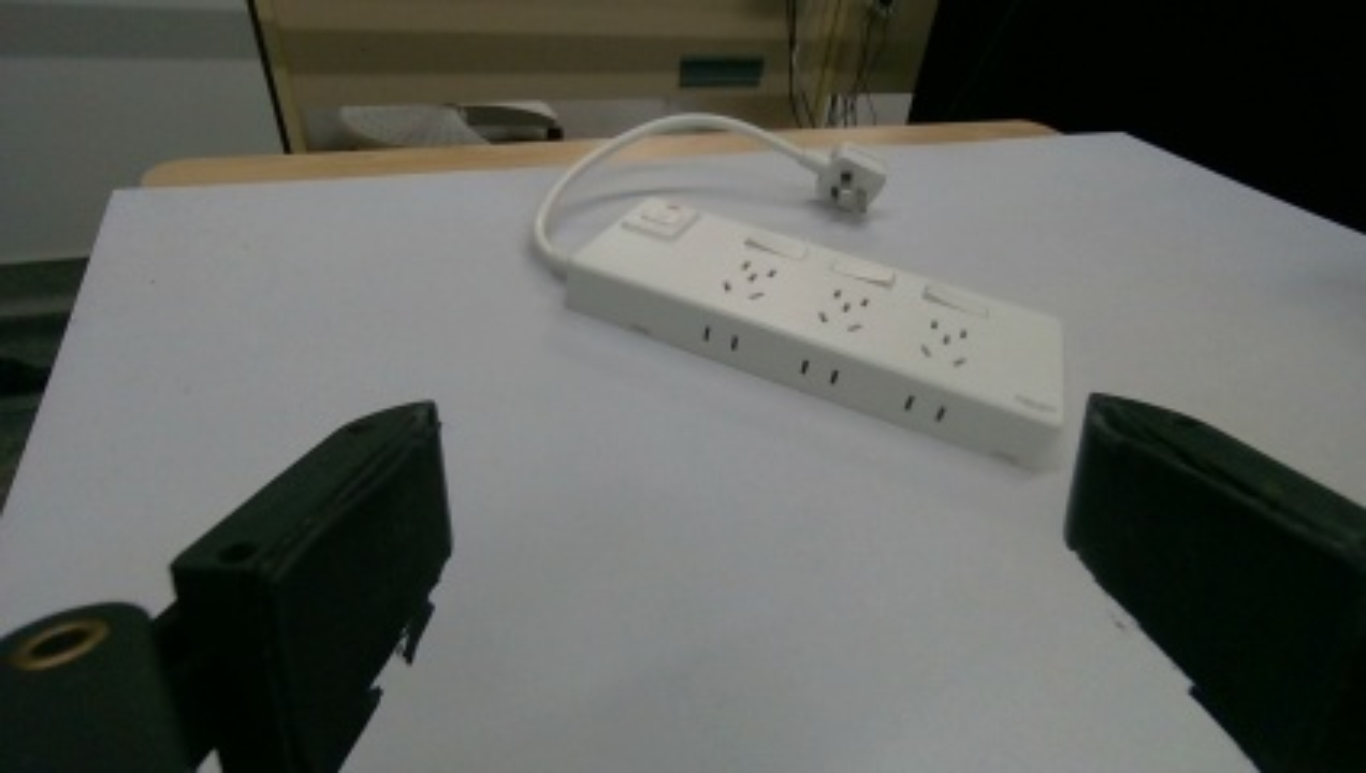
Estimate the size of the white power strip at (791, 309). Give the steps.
Real span ≈ 21.0 cm
Edges: (590, 243), (1061, 399)
Span in the image = √((1061 - 590)² + (399 - 243)²) = 496 px
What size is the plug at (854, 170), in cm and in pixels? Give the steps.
Real span ≈ 3.6 cm
Edges: (837, 205), (865, 150)
Span in the image = √((865 - 837)² + (205 - 150)²) = 62 px
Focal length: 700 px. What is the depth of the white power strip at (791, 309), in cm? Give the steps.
Distance from the camera = focal length · real span / span in the image = 700 · 21.0 / 496 = 29.6 cm
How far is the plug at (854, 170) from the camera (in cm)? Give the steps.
Distance from the camera = focal length · real span / span in the image = 700 · 3.6 / 62 = 40.6 cm
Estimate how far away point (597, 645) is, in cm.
19.4
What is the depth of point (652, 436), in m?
0.263
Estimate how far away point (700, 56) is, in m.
1.540
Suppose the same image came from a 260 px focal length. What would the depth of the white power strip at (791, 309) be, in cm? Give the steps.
Distance from the camera = focal length · real span / span in the image = 260 · 21.0 / 496 = 11.0 cm
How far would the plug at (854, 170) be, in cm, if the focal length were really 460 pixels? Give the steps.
Distance from the camera = focal length · real span / span in the image = 460 · 3.6 / 62 = 26.7 cm
